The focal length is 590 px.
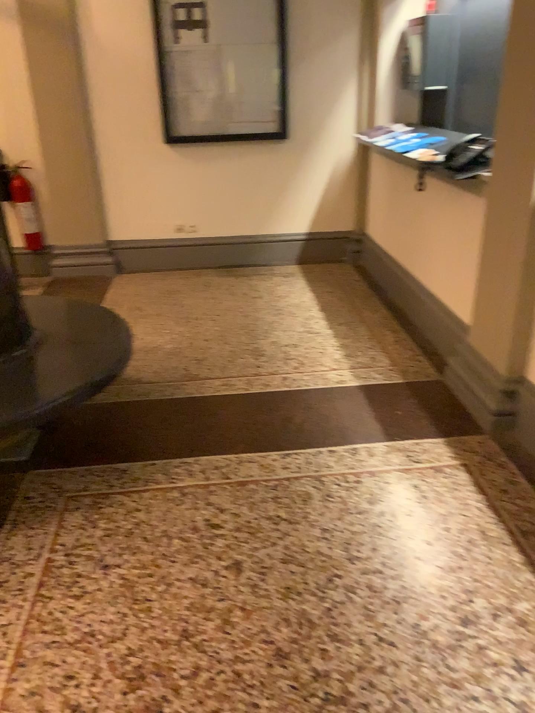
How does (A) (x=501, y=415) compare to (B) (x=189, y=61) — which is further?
(B) (x=189, y=61)

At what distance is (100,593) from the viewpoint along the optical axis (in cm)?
182

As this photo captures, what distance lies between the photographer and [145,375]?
10.3 feet

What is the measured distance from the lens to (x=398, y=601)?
1751 mm

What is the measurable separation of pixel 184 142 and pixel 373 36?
1609 mm

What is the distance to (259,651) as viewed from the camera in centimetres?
161

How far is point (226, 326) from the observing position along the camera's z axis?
3766mm

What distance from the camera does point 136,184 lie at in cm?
474

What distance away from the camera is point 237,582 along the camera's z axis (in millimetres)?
1843

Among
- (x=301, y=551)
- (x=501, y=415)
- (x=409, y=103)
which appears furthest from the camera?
(x=409, y=103)

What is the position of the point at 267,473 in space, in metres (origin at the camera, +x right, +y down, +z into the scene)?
(0.00, 0.50, 2.36)

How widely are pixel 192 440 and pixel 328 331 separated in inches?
54.1

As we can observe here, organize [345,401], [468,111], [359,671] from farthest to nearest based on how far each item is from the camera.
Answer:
[468,111] > [345,401] > [359,671]

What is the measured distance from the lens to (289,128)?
15.2 ft

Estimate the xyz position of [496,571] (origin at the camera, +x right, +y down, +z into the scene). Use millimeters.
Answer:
(719, 696, 1853)

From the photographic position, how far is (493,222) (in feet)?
8.54

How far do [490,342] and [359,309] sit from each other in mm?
1380

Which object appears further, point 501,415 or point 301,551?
point 501,415

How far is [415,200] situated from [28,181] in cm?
293

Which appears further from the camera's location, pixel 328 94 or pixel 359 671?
pixel 328 94

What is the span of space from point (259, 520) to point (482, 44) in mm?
3241

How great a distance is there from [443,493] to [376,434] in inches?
17.5

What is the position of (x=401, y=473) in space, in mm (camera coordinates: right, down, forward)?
(530, 491, 2328)
